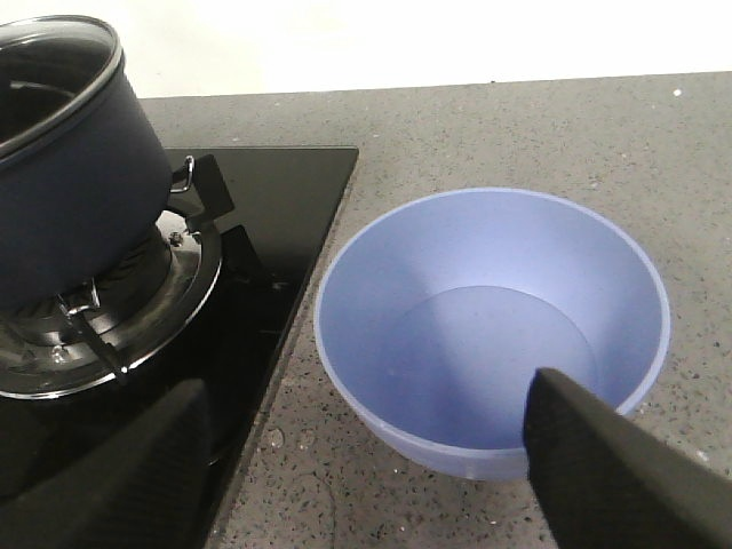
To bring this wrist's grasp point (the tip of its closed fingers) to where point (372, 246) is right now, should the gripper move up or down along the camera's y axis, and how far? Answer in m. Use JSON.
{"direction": "up", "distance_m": 0.040}

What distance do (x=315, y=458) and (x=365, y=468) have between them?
0.027 metres

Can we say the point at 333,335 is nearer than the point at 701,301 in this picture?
Yes

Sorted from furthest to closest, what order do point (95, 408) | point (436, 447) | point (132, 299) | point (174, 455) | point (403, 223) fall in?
point (132, 299), point (95, 408), point (403, 223), point (436, 447), point (174, 455)

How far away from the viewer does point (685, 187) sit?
37.2 cm

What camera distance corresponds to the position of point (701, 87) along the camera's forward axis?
446mm

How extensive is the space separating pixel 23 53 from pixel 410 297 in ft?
0.888

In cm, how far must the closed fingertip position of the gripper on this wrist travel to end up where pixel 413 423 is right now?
16.8

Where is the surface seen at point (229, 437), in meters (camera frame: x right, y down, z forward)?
(-0.073, 0.090, 0.290)

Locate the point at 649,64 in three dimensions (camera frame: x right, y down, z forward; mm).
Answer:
(235, -167, 476)

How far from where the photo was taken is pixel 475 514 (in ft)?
0.816

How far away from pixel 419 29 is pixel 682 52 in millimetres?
219

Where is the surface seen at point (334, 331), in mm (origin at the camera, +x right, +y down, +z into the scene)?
(-17, 32, 259)

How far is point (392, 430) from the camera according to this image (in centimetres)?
20.3

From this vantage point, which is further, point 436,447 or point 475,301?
point 475,301

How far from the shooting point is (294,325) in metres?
0.342

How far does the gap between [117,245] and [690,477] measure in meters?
0.287

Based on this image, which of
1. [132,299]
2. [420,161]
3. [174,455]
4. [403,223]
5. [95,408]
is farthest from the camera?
[420,161]

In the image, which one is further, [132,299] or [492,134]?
[492,134]

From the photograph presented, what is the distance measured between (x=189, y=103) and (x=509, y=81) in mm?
318

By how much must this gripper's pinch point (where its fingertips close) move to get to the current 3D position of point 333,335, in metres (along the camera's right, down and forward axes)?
(-0.018, 0.002, 0.139)

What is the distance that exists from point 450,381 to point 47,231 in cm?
21.0

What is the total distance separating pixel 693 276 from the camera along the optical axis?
320 mm

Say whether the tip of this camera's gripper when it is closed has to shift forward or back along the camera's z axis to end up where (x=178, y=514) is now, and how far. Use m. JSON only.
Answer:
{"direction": "back", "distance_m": 0.022}

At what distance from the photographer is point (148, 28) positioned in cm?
53.6

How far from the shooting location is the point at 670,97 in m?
0.443

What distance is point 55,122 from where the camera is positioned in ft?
0.814
